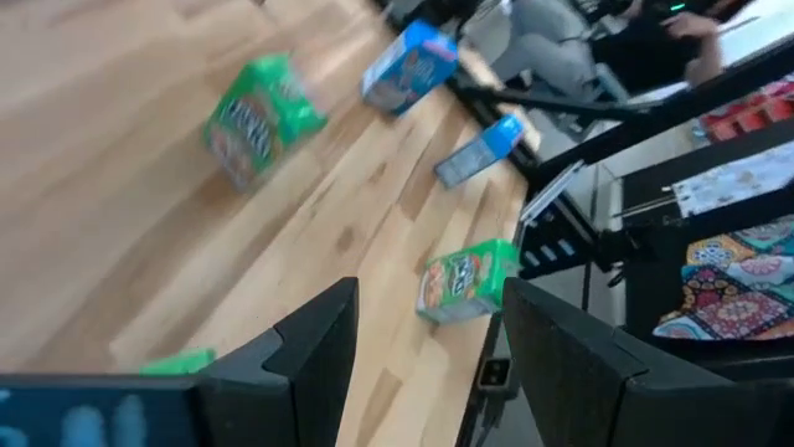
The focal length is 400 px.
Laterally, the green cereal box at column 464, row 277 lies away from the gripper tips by 6.5 cm right.
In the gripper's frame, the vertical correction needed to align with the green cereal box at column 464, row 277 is 16.0 cm down.
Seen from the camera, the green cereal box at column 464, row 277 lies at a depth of 47.0 cm.
